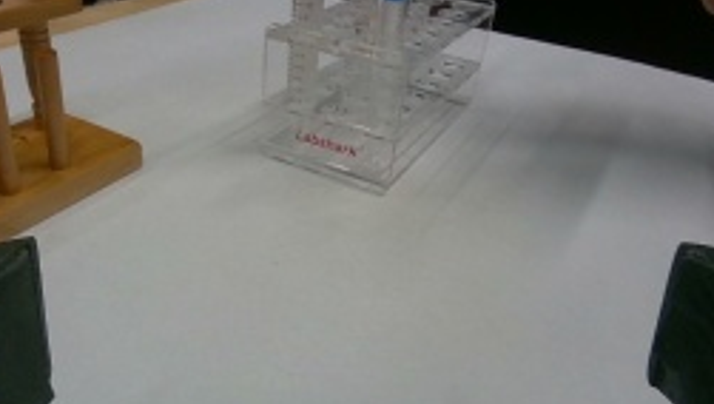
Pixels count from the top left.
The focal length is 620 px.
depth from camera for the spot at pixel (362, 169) ~336 mm
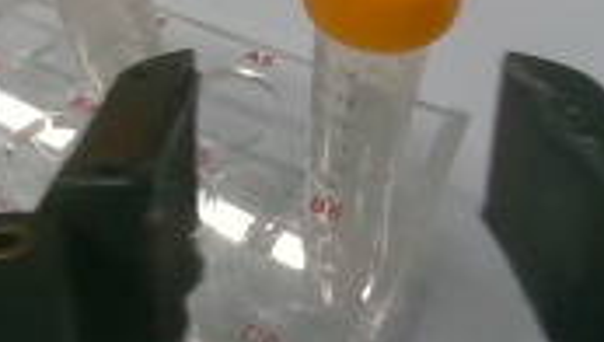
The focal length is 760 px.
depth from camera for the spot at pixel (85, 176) ~73 mm
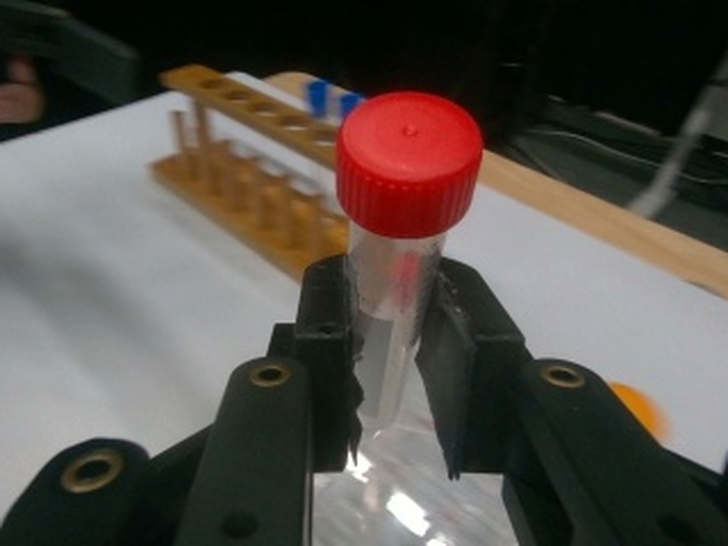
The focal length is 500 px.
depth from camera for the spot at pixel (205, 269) ~348 mm
